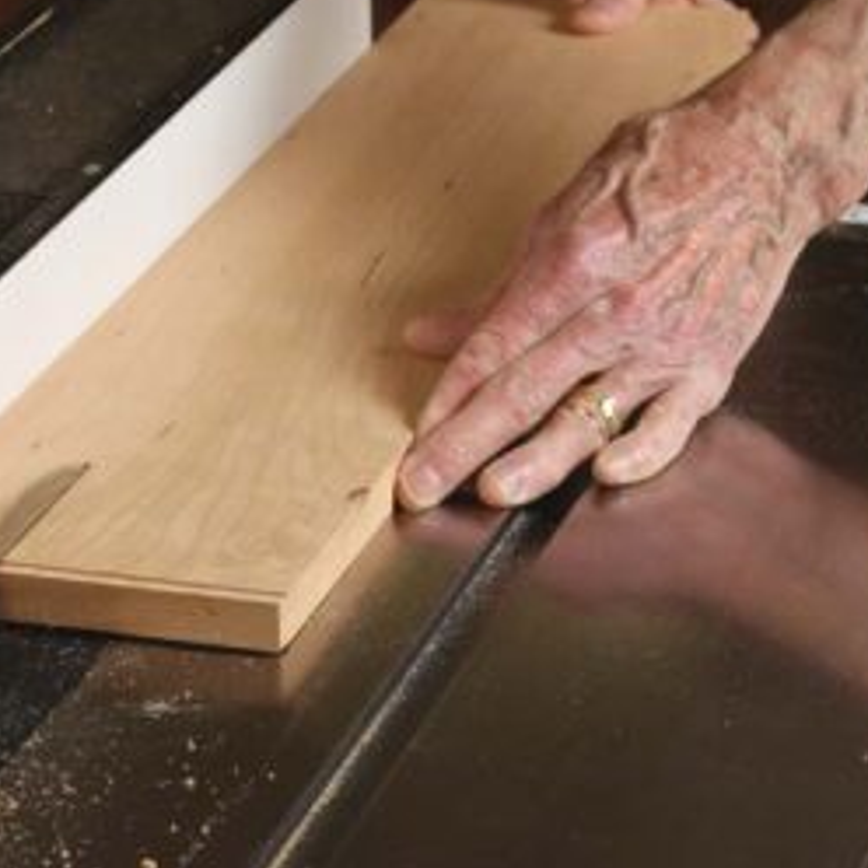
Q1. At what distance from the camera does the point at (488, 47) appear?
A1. 2.41 metres

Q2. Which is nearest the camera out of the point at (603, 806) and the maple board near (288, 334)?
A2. the point at (603, 806)

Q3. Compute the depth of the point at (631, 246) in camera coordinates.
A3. 2.14 metres

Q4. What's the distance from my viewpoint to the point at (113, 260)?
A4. 2.18 metres

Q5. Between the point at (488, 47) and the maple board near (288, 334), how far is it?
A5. 0.30 metres

